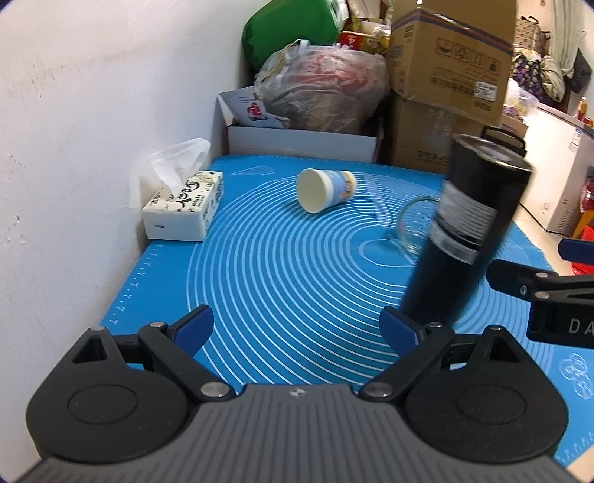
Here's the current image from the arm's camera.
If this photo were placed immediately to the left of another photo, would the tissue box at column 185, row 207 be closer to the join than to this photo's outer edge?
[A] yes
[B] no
B

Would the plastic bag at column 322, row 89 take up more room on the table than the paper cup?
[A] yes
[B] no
A

